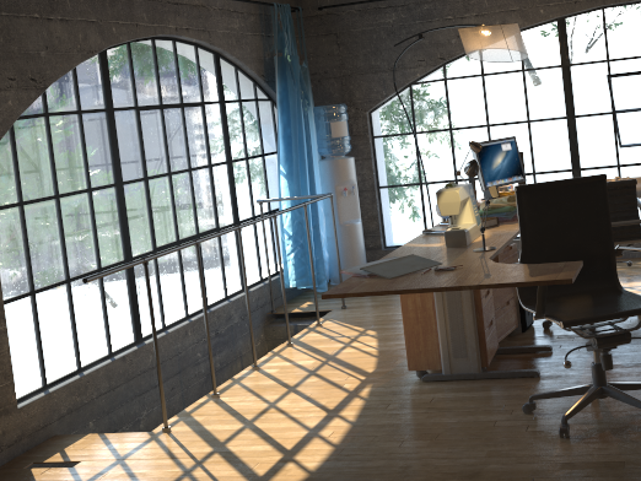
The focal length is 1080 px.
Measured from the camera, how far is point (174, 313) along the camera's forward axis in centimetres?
2618

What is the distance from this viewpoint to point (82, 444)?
529cm

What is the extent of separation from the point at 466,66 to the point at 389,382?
19.9 metres

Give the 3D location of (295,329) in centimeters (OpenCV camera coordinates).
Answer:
(-17, 64, 793)

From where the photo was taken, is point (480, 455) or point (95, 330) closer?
point (480, 455)

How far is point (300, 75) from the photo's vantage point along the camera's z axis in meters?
8.51

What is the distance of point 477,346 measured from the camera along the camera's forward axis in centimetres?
546

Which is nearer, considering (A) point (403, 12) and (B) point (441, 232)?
(B) point (441, 232)

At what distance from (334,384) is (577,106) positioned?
17.4 m

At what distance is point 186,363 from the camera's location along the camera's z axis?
6.86 m

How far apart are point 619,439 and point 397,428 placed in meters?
1.01

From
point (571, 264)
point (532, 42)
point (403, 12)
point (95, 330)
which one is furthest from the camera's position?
point (532, 42)

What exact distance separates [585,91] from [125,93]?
585 inches

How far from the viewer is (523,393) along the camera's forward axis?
514 centimetres

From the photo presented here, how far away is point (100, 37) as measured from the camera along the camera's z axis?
6130mm

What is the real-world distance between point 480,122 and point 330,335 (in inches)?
694

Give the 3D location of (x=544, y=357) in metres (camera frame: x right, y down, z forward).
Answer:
(1.19, 0.62, 5.74)

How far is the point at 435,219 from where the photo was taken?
2442 cm

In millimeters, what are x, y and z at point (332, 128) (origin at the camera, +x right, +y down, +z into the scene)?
(96, -912, 8780)

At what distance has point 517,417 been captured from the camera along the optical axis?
477 cm

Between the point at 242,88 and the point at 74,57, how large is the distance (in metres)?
23.3

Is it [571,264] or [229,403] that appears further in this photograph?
[229,403]

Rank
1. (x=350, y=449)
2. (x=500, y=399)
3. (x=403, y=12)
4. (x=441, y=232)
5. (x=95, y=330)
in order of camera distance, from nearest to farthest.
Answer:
(x=350, y=449), (x=500, y=399), (x=441, y=232), (x=403, y=12), (x=95, y=330)
